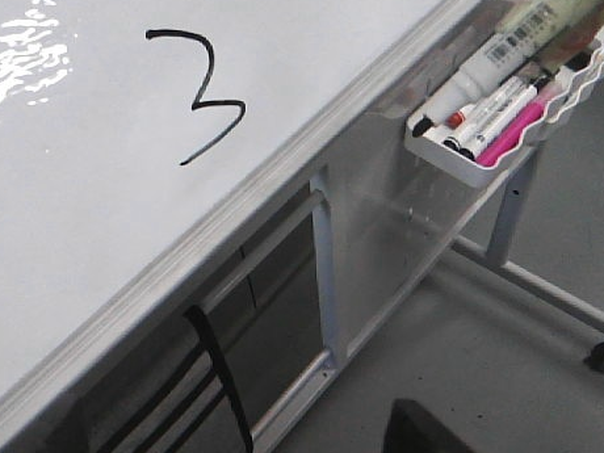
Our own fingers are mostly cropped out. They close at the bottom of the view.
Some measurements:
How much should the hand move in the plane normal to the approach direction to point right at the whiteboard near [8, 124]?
9.8 cm left / 2.6 cm up
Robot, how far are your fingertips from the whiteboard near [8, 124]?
approx. 22.2 cm
